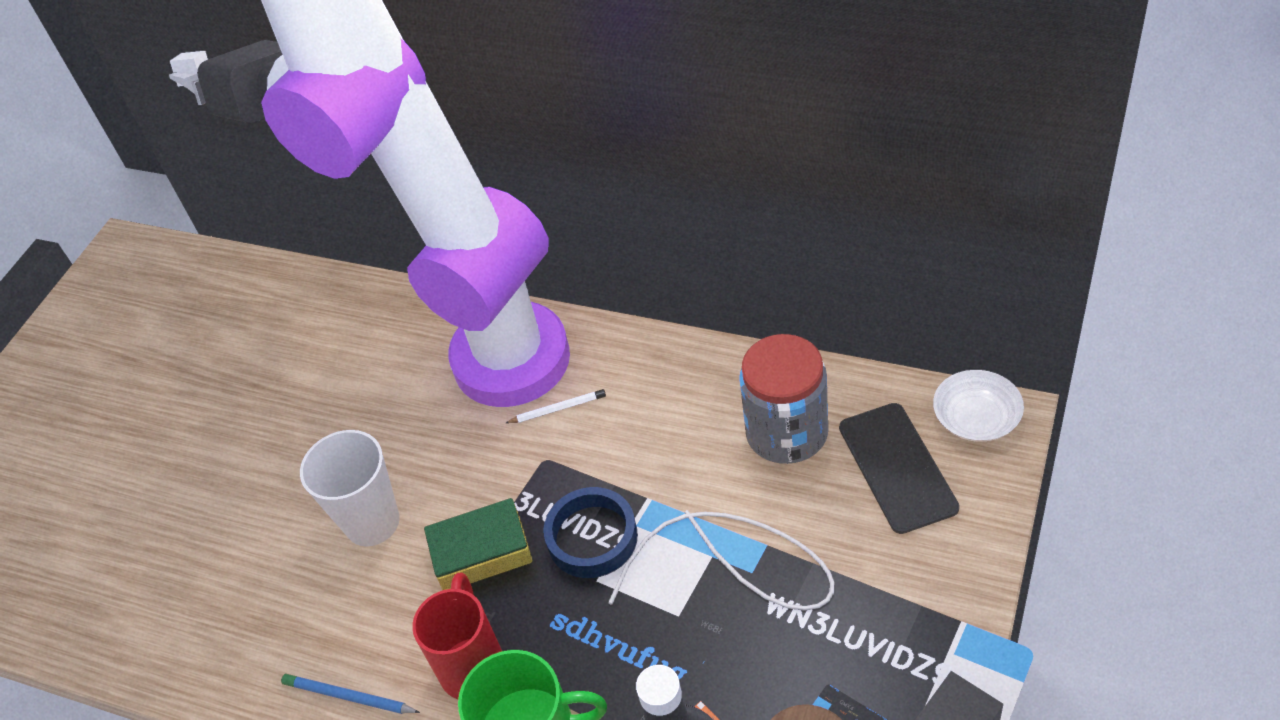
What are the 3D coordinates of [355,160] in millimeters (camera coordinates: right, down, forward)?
(-258, -181, 1182)

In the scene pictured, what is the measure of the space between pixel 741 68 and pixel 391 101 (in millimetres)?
374

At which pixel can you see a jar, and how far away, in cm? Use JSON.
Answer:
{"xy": [784, 398], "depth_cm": 128.2}

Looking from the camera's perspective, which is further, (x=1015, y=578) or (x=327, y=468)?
(x=327, y=468)

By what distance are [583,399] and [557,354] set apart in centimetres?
5.9

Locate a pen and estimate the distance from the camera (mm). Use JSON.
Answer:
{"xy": [347, 694], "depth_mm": 1255}

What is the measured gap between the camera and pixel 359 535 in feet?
4.43

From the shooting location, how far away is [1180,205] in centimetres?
270.3

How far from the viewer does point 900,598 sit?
125.5 cm

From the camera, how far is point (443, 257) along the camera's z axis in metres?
1.31

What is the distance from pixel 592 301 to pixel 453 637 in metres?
0.61

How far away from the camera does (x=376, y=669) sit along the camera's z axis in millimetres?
1280

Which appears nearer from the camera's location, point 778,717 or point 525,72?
point 778,717

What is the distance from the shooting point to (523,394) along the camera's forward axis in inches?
57.07

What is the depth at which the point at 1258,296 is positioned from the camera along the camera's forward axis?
2.53 meters

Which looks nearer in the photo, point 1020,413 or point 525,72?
point 1020,413

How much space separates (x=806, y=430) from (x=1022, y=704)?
994 millimetres

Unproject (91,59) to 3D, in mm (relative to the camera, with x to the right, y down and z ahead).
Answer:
(-1233, -675, 2932)

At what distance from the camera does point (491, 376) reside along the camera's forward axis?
4.765ft
